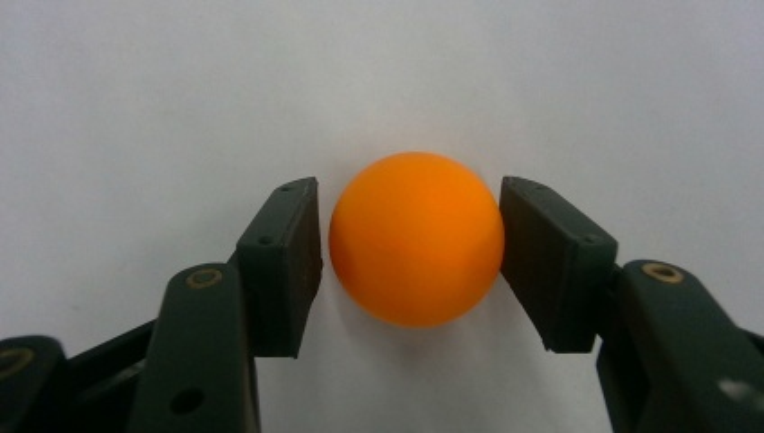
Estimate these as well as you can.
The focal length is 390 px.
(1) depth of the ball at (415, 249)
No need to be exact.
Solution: 3 inches
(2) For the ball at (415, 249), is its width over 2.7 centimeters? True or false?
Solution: True
